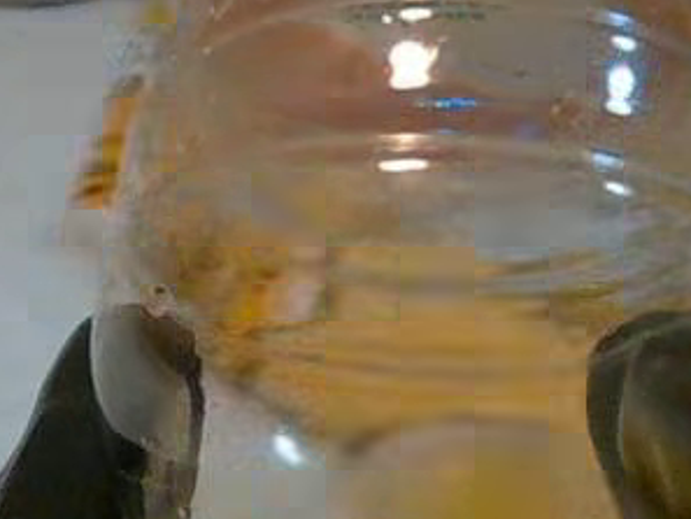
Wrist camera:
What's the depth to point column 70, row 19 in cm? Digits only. 89.4
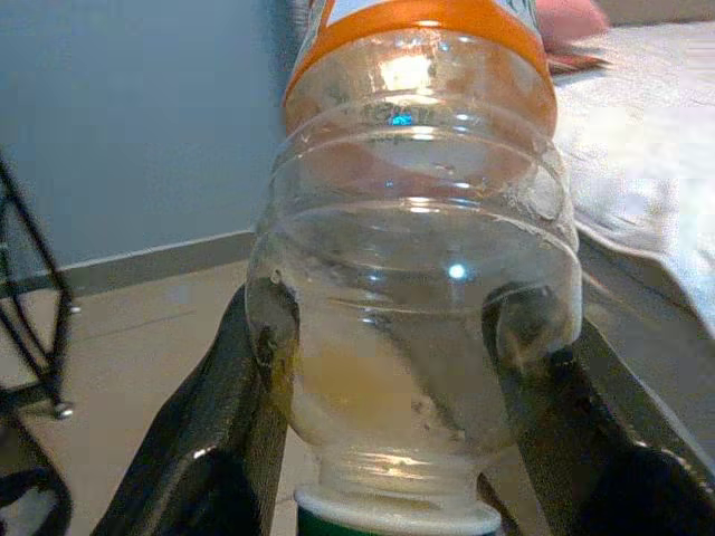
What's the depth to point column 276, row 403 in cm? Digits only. 7.5
